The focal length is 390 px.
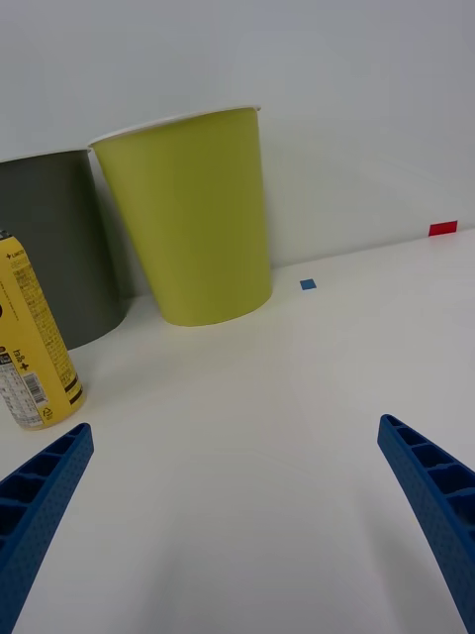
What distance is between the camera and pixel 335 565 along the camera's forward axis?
7.32 inches

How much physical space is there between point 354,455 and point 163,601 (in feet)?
0.443

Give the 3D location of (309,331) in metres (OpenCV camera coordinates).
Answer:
(0.078, 0.014, 0.413)

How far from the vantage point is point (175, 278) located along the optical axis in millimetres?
459

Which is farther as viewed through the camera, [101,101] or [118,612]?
[101,101]

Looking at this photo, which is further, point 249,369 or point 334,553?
point 249,369

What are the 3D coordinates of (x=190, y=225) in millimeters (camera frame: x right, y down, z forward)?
(-50, -101, 422)

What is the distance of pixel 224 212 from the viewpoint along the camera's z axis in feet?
1.392

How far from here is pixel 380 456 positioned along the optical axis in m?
0.241

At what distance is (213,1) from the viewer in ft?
1.604

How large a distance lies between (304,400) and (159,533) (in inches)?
5.59

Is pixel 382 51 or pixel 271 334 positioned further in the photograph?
pixel 382 51

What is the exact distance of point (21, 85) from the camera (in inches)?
20.32

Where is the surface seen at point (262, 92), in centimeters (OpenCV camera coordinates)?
(3.7, -31.2, 53.3)

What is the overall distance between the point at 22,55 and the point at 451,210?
2.163 ft

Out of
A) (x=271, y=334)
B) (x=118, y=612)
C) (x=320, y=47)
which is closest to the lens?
(x=118, y=612)

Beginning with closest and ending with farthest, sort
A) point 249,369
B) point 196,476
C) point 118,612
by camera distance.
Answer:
point 118,612
point 196,476
point 249,369

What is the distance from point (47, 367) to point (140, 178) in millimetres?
210

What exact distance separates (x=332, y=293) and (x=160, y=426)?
0.928 ft

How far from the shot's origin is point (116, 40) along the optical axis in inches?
19.71

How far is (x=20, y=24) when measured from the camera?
0.491 metres

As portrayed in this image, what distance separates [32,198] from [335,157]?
416mm

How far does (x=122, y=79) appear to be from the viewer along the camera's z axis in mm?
520
